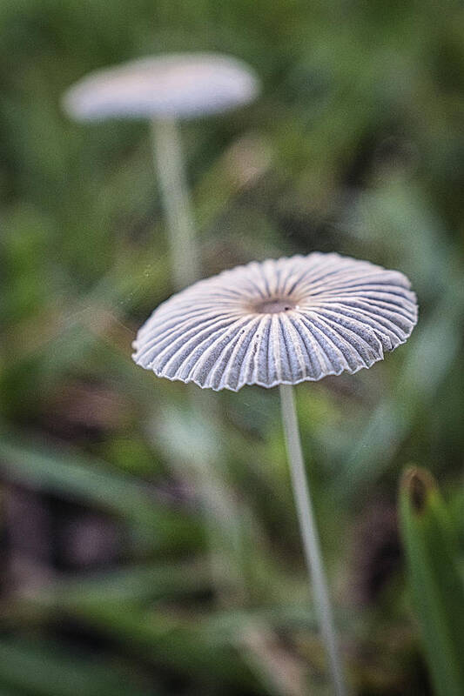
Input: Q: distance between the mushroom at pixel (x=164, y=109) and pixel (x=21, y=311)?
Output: As the crow flies, the mushroom at pixel (x=164, y=109) to pixel (x=21, y=311) is 3.1 cm.
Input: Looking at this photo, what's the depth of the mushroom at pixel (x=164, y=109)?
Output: In this image, the depth of the mushroom at pixel (x=164, y=109) is roughly 12.0 cm.
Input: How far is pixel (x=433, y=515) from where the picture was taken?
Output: The camera sees pixel (x=433, y=515) at a depth of 8.0 cm.
